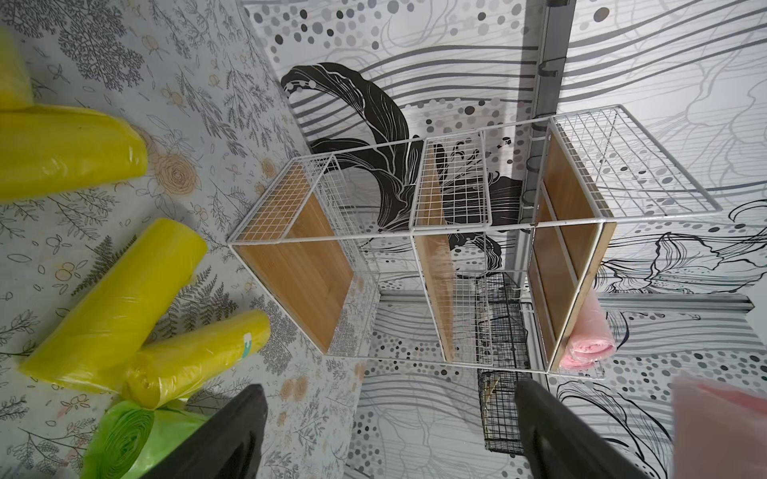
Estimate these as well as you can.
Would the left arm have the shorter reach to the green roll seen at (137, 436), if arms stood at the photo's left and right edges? yes
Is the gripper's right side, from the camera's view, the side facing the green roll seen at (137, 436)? no
